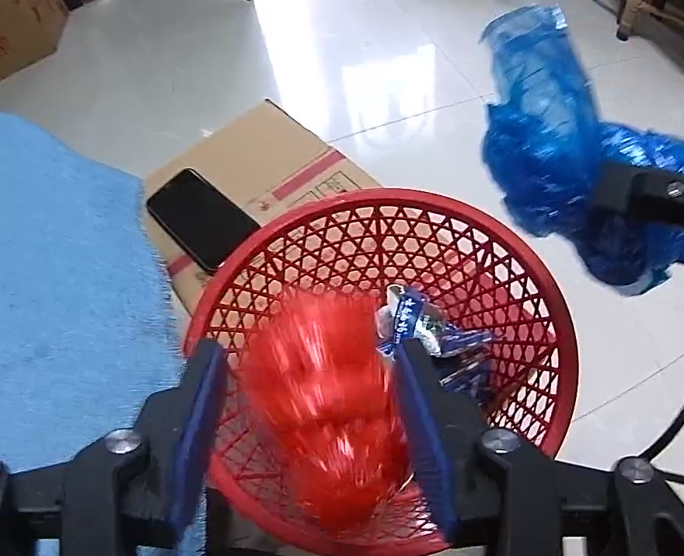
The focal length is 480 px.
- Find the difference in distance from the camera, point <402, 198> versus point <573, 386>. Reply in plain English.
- My estimate is 3.1in.
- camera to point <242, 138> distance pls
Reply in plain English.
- Around 22.2in.
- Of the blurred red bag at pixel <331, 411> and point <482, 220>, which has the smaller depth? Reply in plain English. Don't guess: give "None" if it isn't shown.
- The blurred red bag at pixel <331, 411> is nearer.
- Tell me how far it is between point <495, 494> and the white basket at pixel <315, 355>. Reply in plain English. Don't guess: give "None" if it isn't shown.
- None
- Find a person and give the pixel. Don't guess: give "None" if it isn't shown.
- None
